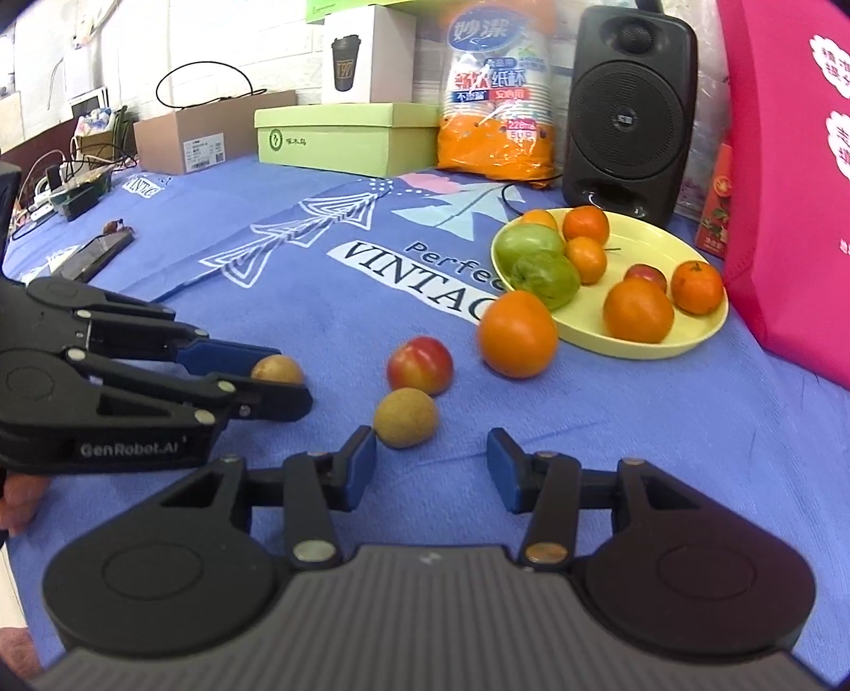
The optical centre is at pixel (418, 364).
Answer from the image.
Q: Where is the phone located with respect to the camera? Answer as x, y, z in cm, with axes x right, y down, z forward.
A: [-36.1, -10.0, 31.1]
